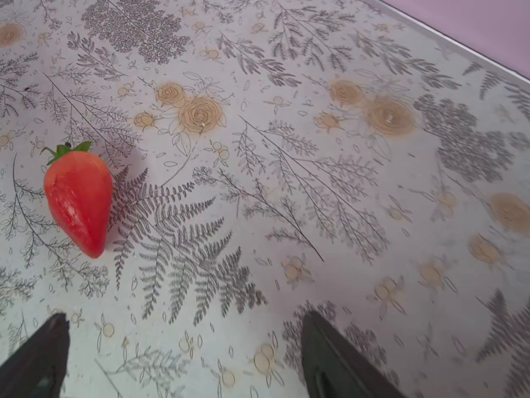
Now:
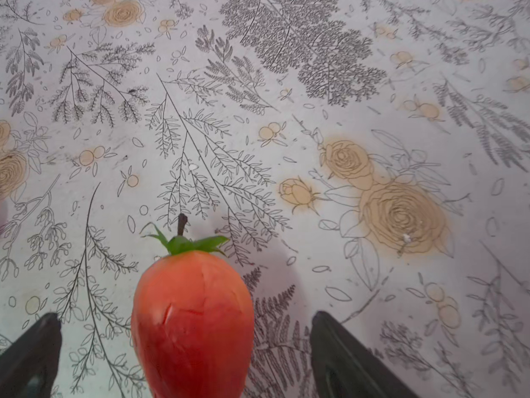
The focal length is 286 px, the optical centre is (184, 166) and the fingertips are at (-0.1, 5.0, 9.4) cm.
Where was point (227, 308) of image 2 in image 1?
[90, 168]
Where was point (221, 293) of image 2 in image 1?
[86, 163]
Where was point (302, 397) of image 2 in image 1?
[156, 217]
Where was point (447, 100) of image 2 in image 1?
[222, 45]
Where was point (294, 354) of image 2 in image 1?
[150, 200]
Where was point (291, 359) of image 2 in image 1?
[149, 202]
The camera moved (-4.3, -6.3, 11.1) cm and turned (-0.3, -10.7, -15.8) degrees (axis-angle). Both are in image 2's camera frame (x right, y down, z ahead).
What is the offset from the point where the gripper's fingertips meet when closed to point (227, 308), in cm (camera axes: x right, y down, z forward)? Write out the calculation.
In image 1: (90, 168)
Lens distortion: small
Without the rotation = (90, 168) rotated by (0.3, 10.7, 15.8) degrees = (149, 149)
Disparity in y = 149 - 308 = -159 px
Pixels from centre = 149 - 166 = -17 px
Depth = (focal length * move down - pixels from centre * move ahead) / disparity = (286 * (-6.3) - (-17) * 11.1) / (-159) = (-1801.8 - (-188.7)) / (-159) = -1613.1 / (-159) = 10.1 cm
Right of the camera ≈ 1.5 cm
Down from the camera ≈ 4.7 cm
From the fingertips = (right, down, depth) - fingertips = (1.5, 4.7, 10.1) - (-0.1, 5.0, 9.4) = (1.6, -0.3, 0.7) cm
Would closing now pinch that exact spot? maybe
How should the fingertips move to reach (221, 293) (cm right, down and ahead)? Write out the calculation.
In image 1: (86, 163)
Lens distortion: small
Without the rotation = (86, 163) rotated by (0.3, 10.7, 15.8) degrees = (147, 143)
Disparity in y = 143 - 293 = -150 px
Pixels from centre = 143 - 166 = -23 px
Depth = (focal length * move down - pixels from centre * move ahead) / disparity = (286 * (-6.3) - (-23) * 11.1) / (-150) = (-1801.8 - (-255.3)) / (-150) = -1546.5 / (-150) = 10.3 cm
Right of the camera ≈ 1.3 cm
Down from the camera ≈ 4.3 cm
From the fingertips = (right, down, depth) - fingertips = (1.3, 4.3, 10.3) - (-0.1, 5.0, 9.4) = (1.4, -0.7, 0.9) cm
Would closing now pinch that exact spot? maybe
